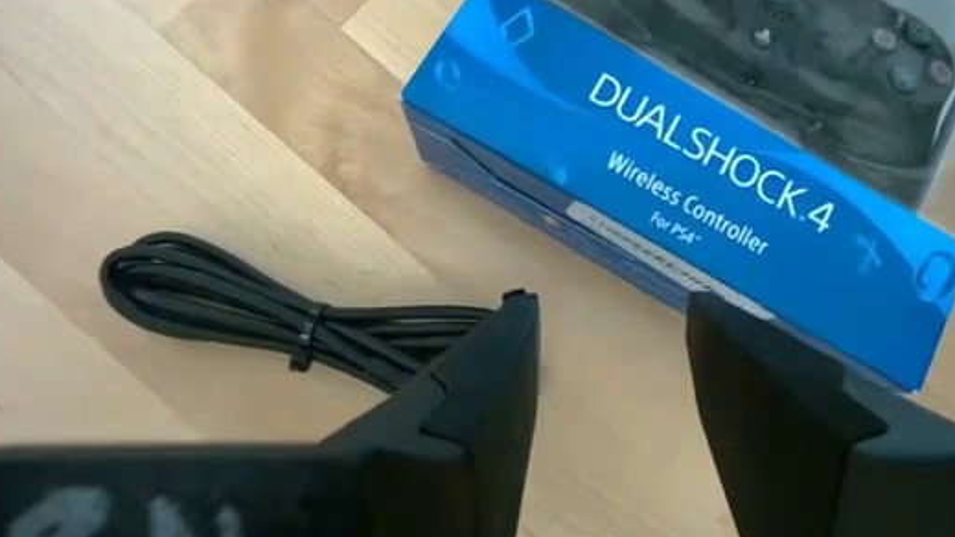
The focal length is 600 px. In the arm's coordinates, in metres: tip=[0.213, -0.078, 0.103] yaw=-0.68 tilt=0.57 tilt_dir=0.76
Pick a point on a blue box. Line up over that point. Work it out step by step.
Blue box: pixel (713, 188)
Where the gripper would land: (565, 340)
Error right in the picture ~ 0.038 m
Error up in the picture ~ 0.042 m
Picture right, in the arm's axes = (cos(yaw), sin(yaw)) = (cos(-0.68), sin(-0.68)) = (0.778, -0.629)
Picture up, in the arm's axes = (-sin(yaw), cos(yaw)) = (0.629, 0.778)
Move = error right * picture right + error up * picture up = 0.038 * (0.778, -0.629) + 0.042 * (0.629, 0.778) = (0.056, 0.009) m
Target = tip + move = (0.213, -0.078) + (0.056, 0.009) = (0.269, -0.069) m
Distance to move = sqrt(0.056**2 + 0.009**2) = 0.057 m
Lined up to begin with (within 0.02 m)? 0.057 >= 0.02, so no
